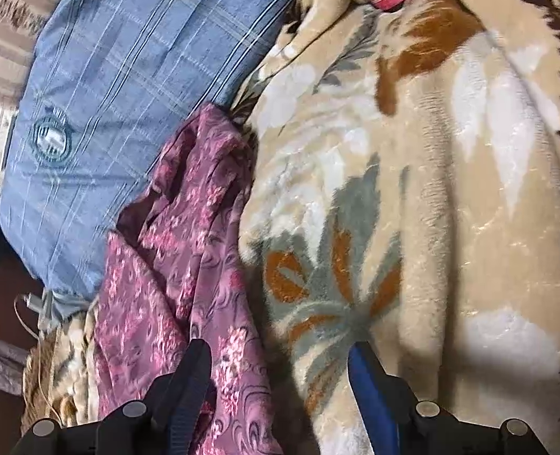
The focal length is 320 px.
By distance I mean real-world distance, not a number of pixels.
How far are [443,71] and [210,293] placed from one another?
0.220 meters

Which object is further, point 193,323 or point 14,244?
point 14,244

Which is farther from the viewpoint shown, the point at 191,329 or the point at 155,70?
the point at 155,70

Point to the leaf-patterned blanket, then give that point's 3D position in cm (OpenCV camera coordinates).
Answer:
(452, 229), at (7.0, -0.1, 12.0)

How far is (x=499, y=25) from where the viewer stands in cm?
11.6

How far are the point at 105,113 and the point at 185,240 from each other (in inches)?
13.24

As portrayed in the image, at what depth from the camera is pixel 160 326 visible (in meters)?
0.284

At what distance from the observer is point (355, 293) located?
0.526 feet

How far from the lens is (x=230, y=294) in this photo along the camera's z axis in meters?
0.211

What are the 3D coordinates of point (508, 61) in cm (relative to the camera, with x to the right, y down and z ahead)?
(10.5, -8.1, 10.8)

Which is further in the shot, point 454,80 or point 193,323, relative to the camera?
point 193,323

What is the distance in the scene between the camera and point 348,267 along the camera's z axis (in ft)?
0.560

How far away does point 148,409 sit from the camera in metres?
0.070

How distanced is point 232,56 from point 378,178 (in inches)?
12.87

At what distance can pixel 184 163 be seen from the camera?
466 millimetres

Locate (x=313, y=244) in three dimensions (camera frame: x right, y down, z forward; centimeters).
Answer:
(2.0, 1.0, 19.4)

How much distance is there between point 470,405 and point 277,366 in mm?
113

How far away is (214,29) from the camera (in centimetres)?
38.2
